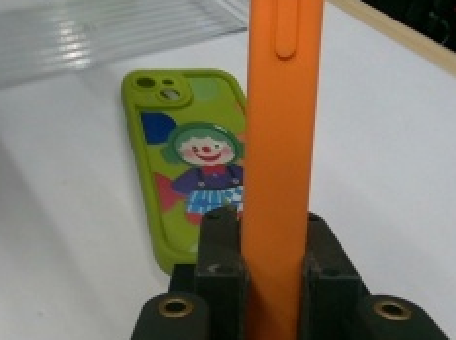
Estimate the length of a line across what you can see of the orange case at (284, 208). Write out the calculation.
Real size ≈ 1.1 cm
Opposite edges: (244, 207), (309, 210)
Size in the image = √((309 - 244)² + (210 - 207)²) = 65 px
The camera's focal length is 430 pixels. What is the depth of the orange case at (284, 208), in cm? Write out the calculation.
Distance from the camera = focal length × real size / size in the image = 430 × 1.1 / 65 = 7.3 cm
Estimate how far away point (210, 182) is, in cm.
21.7
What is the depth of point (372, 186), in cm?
25.0
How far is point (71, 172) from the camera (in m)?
0.223
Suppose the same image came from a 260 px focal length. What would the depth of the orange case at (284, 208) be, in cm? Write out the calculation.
Distance from the camera = focal length × real size / size in the image = 260 × 1.1 / 65 = 4.4 cm
